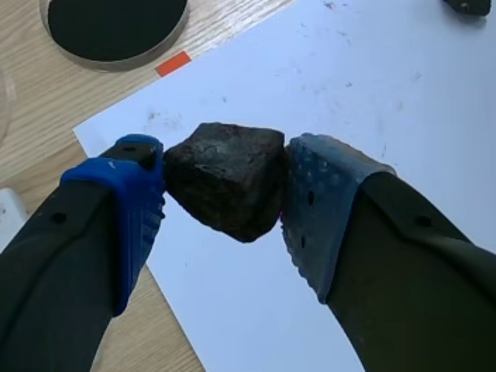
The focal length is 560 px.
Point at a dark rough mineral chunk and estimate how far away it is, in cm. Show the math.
Position in the image: (226, 172)
Endpoints: (164, 173), (284, 189)
Size in pixels = sqrt((284 - 164)**2 + (189 - 173)**2) = 121 px
Physical size ~ 3.1 cm
Depth = focal length * physical size / size in pixels = 560 * 3.1 / 121 = 14.3 cm
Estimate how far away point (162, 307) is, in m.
0.28
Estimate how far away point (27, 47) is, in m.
0.33
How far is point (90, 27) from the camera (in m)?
0.33
